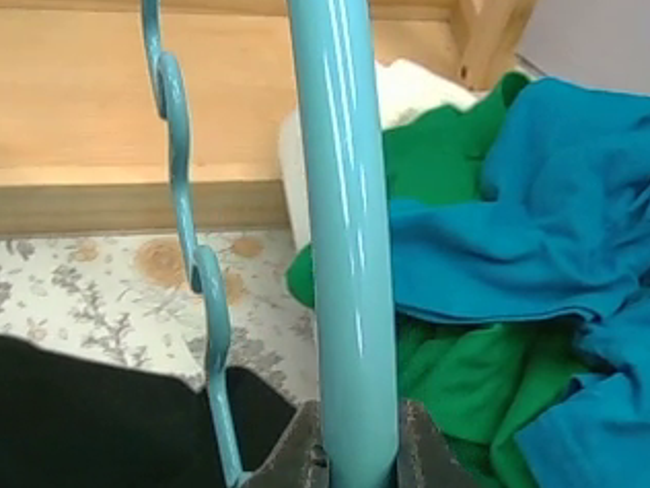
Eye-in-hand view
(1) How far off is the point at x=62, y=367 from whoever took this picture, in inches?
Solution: 14.5
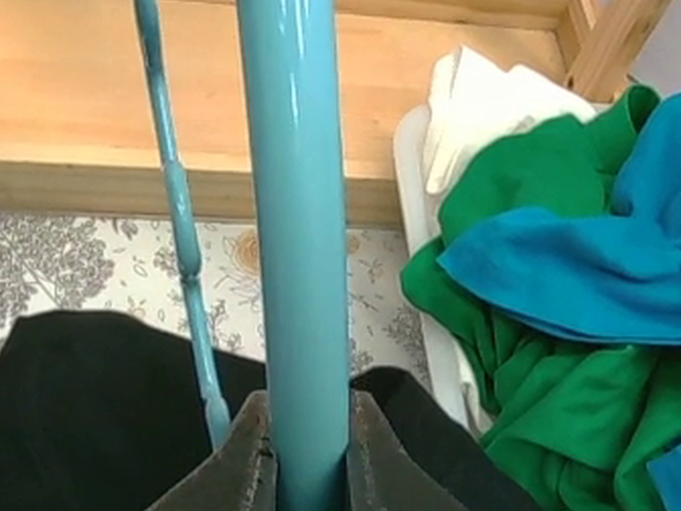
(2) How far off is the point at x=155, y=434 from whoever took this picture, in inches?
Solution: 13.7
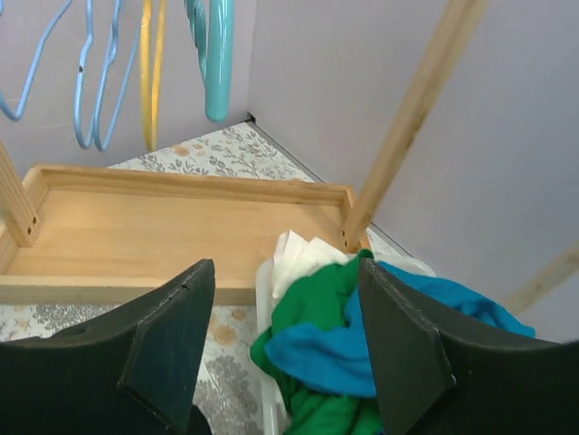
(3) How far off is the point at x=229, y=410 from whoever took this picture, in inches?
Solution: 17.6
